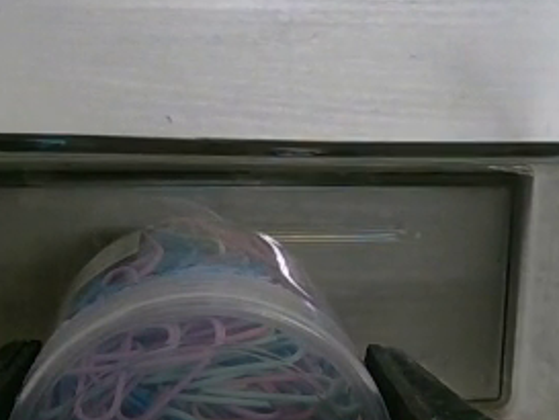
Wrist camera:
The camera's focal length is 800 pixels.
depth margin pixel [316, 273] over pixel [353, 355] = 8.3 cm.
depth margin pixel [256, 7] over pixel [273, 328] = 7.1 cm.
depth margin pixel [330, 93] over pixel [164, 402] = 8.0 cm.
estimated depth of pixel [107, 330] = 11.7 cm.
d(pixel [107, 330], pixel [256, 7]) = 10.1 cm.
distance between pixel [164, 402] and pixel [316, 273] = 9.1 cm.
